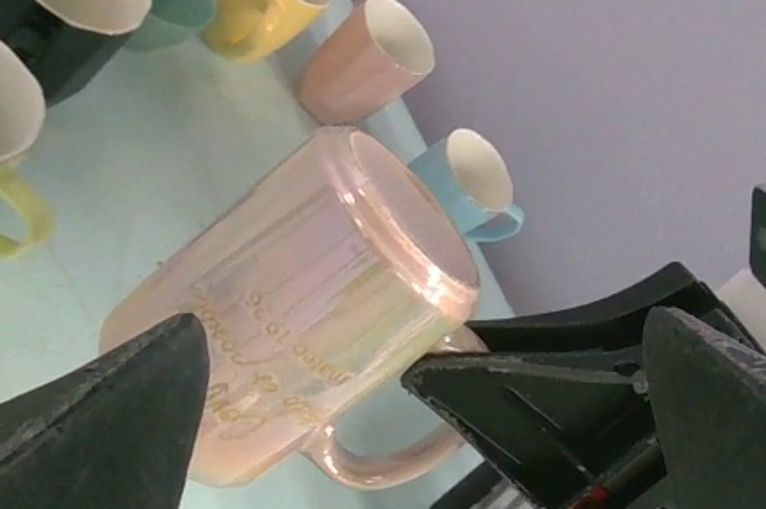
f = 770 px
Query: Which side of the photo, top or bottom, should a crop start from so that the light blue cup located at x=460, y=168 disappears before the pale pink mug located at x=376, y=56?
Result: Bottom.
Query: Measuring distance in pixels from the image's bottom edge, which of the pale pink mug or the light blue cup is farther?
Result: The pale pink mug.
